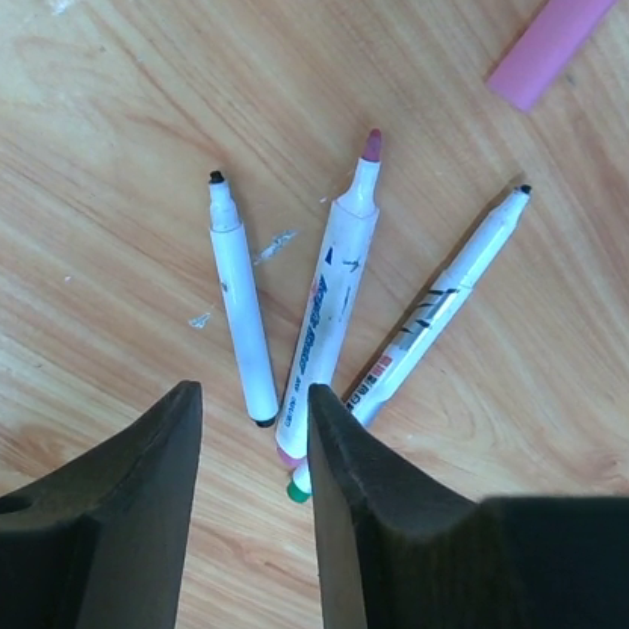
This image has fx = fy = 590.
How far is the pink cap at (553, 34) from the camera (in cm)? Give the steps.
True span ≈ 1.2 cm
Opposite edges: (534, 19), (577, 52)
Span in the image = √((577 - 534)² + (52 - 19)²) = 54 px
Depth = focal length · true span / span in the image = 590 · 1.2 / 54 = 13.1 cm
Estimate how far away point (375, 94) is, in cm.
14.2
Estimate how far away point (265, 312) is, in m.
0.175
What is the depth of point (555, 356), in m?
0.196
